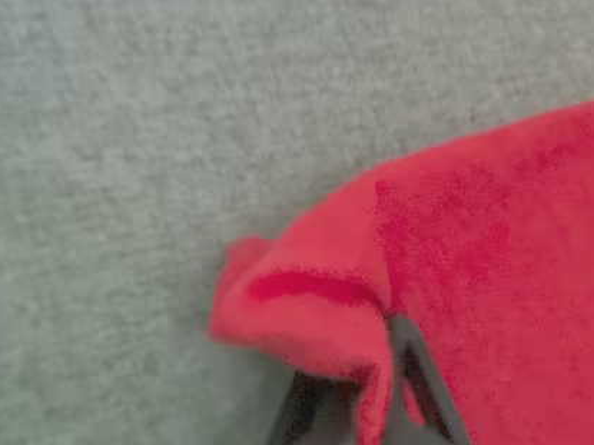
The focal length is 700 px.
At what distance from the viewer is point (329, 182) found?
0.10m

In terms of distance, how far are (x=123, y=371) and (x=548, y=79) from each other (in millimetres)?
80

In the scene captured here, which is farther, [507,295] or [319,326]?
[507,295]

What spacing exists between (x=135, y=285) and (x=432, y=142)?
0.154ft

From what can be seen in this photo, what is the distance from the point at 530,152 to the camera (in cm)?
10.8

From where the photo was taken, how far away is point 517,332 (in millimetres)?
100

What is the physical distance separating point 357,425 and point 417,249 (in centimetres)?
2.9

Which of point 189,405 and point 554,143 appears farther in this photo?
point 554,143

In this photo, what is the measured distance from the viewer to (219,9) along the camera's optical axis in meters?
0.10

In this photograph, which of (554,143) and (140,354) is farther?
(554,143)

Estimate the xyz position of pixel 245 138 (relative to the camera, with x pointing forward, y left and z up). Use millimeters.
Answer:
(93, 7, 11)

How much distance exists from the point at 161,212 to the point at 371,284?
1.07 inches

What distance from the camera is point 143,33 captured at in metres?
0.09

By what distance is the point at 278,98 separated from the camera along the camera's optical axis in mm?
96

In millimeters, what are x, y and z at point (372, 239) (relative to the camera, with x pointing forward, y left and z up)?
(92, -10, -2)

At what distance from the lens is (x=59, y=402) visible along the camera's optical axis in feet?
0.26

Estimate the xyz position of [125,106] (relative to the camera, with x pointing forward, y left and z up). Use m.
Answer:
(0.089, 0.021, 0.014)

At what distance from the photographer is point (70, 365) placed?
0.08 m

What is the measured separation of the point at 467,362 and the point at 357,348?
0.92 inches

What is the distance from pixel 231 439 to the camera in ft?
0.27
